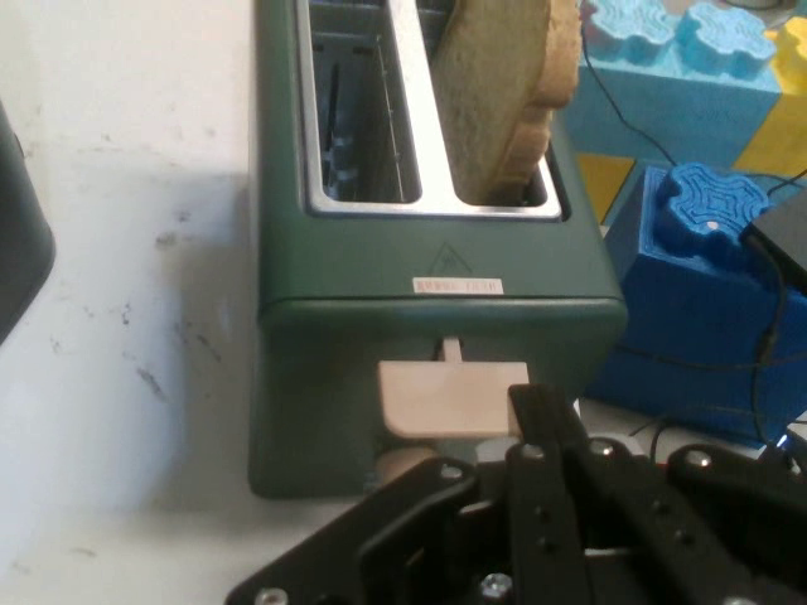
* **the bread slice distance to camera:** 304mm
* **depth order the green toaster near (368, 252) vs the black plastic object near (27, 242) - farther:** the black plastic object
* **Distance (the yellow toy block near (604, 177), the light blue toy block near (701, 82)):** 192mm
